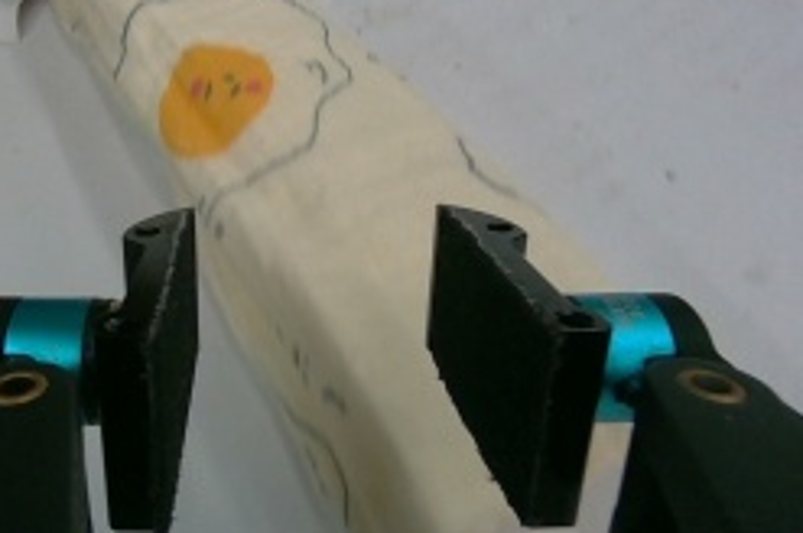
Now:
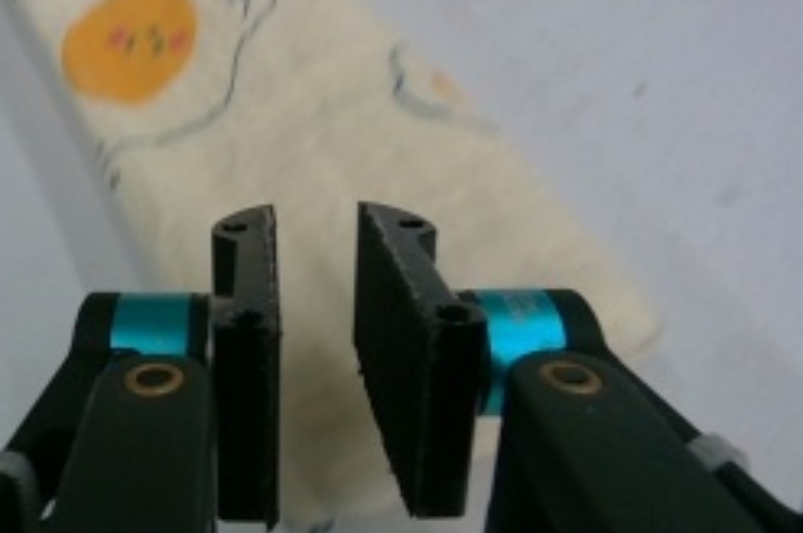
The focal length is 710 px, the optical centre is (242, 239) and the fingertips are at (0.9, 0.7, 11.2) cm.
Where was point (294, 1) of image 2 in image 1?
[366, 82]
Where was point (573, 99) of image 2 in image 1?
[611, 185]
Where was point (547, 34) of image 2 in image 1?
[585, 125]
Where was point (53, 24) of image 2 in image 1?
[148, 97]
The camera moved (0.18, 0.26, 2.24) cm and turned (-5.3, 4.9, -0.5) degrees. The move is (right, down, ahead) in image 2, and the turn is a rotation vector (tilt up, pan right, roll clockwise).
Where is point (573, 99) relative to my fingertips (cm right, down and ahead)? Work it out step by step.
In image 1: (611, 185)
Lens distortion: small
Without the rotation = (611, 185) rotated by (5.3, -4.9, 0.5) degrees = (541, 125)
Disparity in x = 541 − 573 = -32 px
Pixels from centre = 541 − 242 = 299 px
Depth = (focal length × move right − pixels from centre × move ahead) ÷ disparity = (710 × 0.18 − 299 × 2.24) ÷ (-32) = (127.8 − 669.76) ÷ (-32) = -541.96 ÷ (-32) = 16.9 cm
Right of the camera = (x − centre x) × depth ÷ focal length = (573 − 242) × 16.9 ÷ 710 = 7.9 cm
Down from the camera = (y − centre y) × depth ÷ focal length = (99 − 239) × 16.9 ÷ 710 = -3.3 cm
From the fingertips = (right, down, depth) − fingertips = (7.9, -3.3, 16.9) − (0.9, 0.7, 11.2) = (7.0, -4.0, 5.7) cm
Between the fingers? no
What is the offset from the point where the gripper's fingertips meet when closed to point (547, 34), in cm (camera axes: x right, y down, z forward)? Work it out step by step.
In image 1: (585, 125)
Lens distortion: small
Without the rotation = (585, 125) rotated by (5.3, -4.9, 0.5) degrees = (520, 65)
Disparity in y = 65 − 34 = 31 px
Pixels from centre = 65 − 239 = -174 px
Depth = (focal length × move down − pixels from centre × move ahead) ÷ disparity = (710 × 0.26 − (-174) × 2.24) ÷ 31 = (184.6 − (-389.76)) ÷ 31 = 574.36 ÷ 31 = 18.5 cm
Right of the camera = (x − centre x) × depth ÷ focal length = (547 − 242) × 18.5 ÷ 710 = 7.9 cm
Down from the camera = (y − centre y) × depth ÷ focal length = (34 − 239) × 18.5 ÷ 710 = -5.3 cm
From the fingertips = (right, down, depth) − fingertips = (7.9, -5.3, 18.5) − (0.9, 0.7, 11.2) = (7.0, -6.0, 7.3) cm
Between the fingers? no
